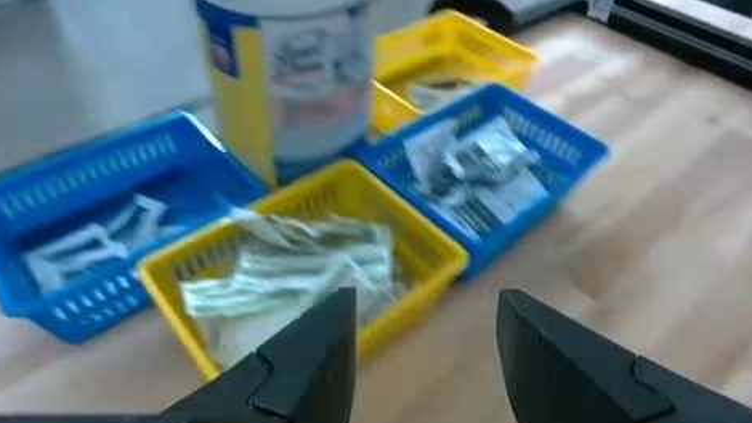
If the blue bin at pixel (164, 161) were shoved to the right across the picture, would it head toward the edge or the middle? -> the middle
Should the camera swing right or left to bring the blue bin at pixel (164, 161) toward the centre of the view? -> left
